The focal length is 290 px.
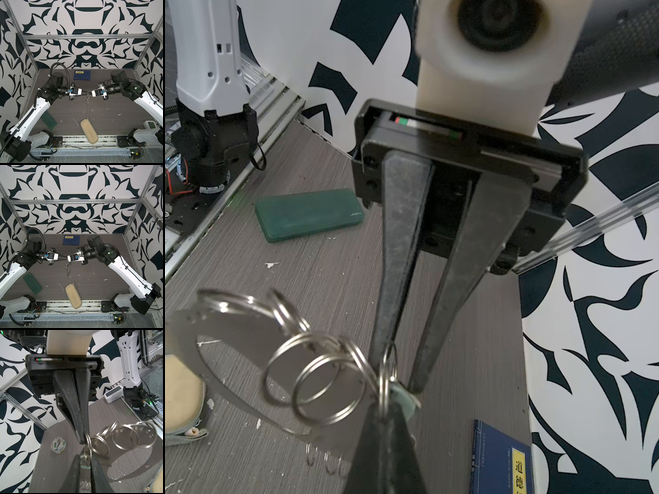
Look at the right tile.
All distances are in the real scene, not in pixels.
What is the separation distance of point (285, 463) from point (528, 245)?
383 millimetres

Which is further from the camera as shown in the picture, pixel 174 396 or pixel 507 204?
pixel 174 396

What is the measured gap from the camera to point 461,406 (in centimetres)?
55.4

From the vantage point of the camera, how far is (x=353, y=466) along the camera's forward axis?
68 millimetres

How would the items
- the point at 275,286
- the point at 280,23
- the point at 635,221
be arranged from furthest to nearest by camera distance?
the point at 635,221
the point at 280,23
the point at 275,286

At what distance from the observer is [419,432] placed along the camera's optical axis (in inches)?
18.82

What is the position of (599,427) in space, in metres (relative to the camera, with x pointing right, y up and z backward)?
(0.347, -0.319, -0.581)

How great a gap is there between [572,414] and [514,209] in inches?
26.34

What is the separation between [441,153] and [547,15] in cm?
6.0

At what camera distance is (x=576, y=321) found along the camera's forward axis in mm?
716

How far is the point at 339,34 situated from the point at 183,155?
0.378 m

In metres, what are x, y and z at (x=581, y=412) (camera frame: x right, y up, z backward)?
(0.334, -0.310, -0.617)

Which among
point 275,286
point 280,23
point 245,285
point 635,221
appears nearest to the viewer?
point 245,285

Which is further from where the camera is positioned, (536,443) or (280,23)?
(536,443)

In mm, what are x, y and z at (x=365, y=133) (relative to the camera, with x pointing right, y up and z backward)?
(-23, 51, -140)

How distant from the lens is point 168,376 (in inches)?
11.12

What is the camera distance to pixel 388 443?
2.98 inches

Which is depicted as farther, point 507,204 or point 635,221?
point 635,221

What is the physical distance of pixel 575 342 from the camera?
693mm

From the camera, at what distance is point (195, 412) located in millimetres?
288

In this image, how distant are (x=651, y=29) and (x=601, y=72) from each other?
0.068 feet

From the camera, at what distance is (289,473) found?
346 mm

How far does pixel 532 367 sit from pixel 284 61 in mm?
875
